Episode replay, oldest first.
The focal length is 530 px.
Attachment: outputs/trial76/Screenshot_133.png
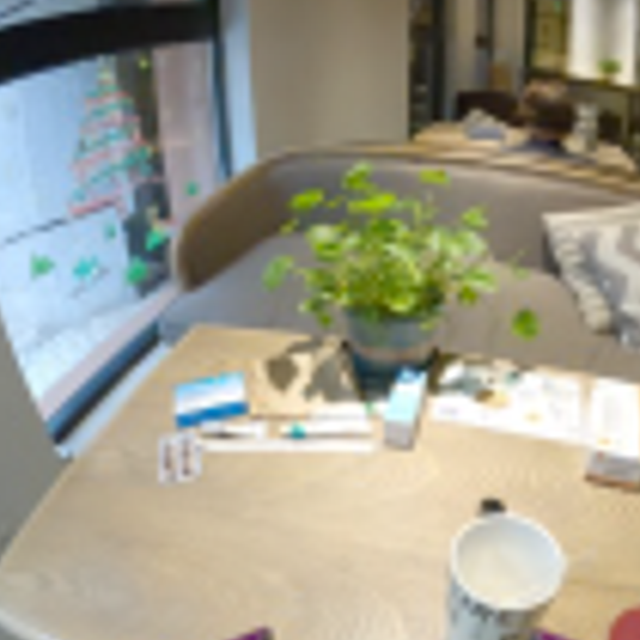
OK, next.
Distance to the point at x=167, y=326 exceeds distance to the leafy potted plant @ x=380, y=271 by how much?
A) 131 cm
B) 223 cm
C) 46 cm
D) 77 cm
D) 77 cm
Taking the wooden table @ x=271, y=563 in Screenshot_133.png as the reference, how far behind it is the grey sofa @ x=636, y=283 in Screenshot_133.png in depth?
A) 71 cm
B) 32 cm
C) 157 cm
A) 71 cm
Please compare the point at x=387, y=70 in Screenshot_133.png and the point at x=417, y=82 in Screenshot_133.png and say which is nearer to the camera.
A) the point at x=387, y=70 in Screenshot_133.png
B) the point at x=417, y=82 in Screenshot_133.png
A) the point at x=387, y=70 in Screenshot_133.png
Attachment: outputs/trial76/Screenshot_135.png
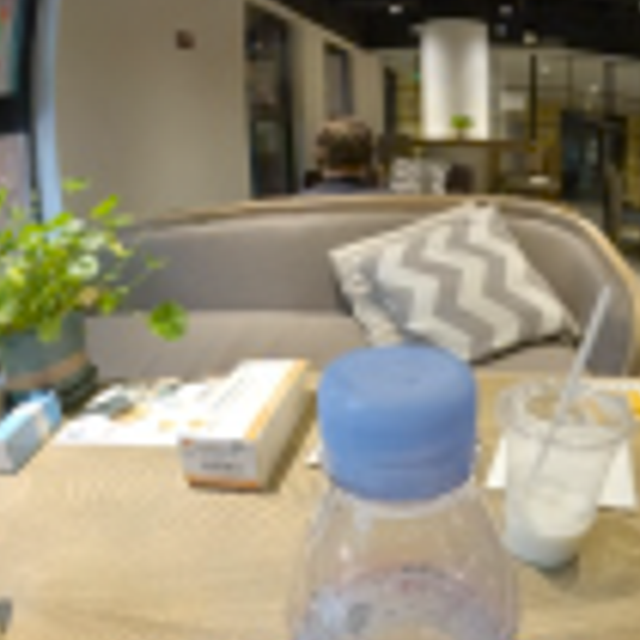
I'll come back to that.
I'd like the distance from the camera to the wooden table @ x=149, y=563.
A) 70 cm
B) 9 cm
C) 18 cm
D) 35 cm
D) 35 cm
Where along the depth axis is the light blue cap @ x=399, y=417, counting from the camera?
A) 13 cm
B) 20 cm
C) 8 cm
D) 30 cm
C) 8 cm
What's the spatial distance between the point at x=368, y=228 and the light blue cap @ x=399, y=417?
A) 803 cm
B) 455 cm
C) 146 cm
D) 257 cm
C) 146 cm
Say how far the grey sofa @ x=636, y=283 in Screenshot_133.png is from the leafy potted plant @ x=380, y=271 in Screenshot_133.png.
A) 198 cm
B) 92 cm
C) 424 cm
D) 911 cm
B) 92 cm
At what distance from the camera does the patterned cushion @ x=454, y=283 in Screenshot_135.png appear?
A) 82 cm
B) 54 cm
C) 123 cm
C) 123 cm
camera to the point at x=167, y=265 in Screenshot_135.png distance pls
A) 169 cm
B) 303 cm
A) 169 cm
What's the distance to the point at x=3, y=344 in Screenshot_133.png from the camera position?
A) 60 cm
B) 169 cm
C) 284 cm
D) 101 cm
D) 101 cm
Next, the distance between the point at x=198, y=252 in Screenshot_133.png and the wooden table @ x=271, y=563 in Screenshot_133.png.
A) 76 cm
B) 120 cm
B) 120 cm
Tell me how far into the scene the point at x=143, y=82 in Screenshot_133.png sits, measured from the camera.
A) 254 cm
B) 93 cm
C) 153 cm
C) 153 cm
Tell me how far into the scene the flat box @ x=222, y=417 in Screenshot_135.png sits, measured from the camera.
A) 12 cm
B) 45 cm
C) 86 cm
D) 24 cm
B) 45 cm
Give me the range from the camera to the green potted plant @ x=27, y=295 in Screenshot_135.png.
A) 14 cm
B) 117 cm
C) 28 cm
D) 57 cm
D) 57 cm
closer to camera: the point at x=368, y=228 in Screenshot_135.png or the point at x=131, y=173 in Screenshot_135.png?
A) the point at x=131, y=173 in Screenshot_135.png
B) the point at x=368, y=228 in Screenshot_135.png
B) the point at x=368, y=228 in Screenshot_135.png
